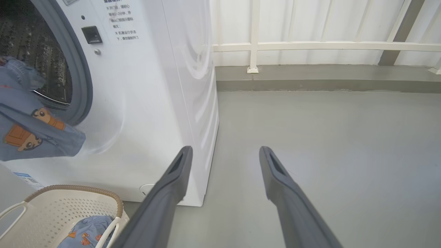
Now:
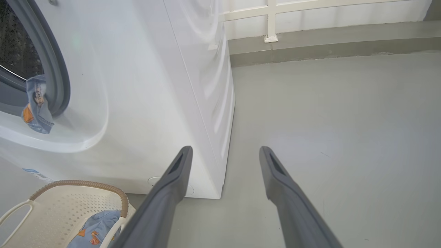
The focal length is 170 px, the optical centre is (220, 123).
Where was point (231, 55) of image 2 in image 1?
[218, 81]
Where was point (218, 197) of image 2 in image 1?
[200, 205]
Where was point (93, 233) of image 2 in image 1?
[84, 235]
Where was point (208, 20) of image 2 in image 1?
[202, 61]
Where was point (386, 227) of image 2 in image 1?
[335, 231]
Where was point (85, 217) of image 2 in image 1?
[73, 222]
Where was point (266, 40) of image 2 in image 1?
[248, 71]
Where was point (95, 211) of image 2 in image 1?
[84, 216]
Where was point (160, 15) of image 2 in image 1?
[173, 67]
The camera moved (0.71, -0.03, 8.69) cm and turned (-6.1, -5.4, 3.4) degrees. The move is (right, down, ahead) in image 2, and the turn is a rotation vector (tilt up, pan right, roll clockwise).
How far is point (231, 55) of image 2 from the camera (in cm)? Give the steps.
Match in image 1: (218, 81)
Lens distortion: small
Without the rotation = (218, 81) rotated by (6.1, 5.4, -3.4) degrees = (231, 61)
Shift in y = 61 - 55 = 6 px, too small to triangulate
Depth by eye ≈ 87.3 cm
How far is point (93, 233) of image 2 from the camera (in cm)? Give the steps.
Match in image 1: (84, 235)
Lens distortion: too large to triangulate
Depth by eye ≈ 36.8 cm
